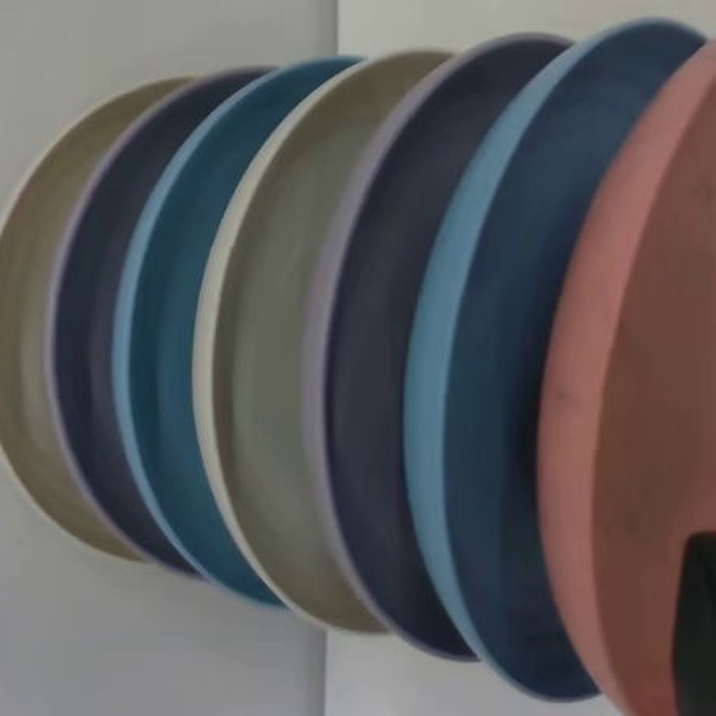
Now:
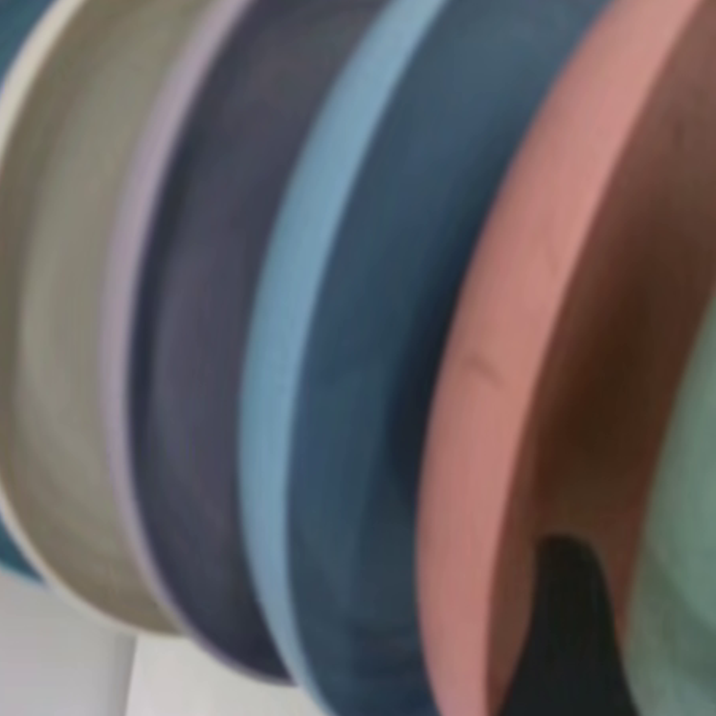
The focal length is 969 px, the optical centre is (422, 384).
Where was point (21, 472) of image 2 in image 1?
[248, 517]
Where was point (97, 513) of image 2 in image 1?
[303, 544]
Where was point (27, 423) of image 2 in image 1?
[247, 481]
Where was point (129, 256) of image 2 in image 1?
[317, 352]
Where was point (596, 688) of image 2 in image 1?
on the gripper
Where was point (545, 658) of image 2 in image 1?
on the gripper
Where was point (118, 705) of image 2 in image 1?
out of view
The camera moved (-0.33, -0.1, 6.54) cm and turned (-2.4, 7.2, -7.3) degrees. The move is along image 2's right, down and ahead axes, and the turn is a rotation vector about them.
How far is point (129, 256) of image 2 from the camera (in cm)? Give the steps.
Match in image 1: (317, 352)
Lens distortion: small
Corrected for the turn = (317, 352) rotated by (2.4, -7.2, 7.3) degrees = (199, 289)
Disparity in x = 199 - 129 = 70 px
Pixels from centre = 199 - 422 = -223 px
Depth = (focal length · move right - pixels from centre · move ahead) / disparity = (969 · (-0.33) - (-223) · 6.54) / 70 = (-319.77 - (-1458.42)) / 70 = 1138.65 / 70 = 16.3 cm
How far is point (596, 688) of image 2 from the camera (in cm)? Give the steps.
Match in image 1: it moves with the camera, so can't triangulate
Estimated depth ≈ 9.2 cm
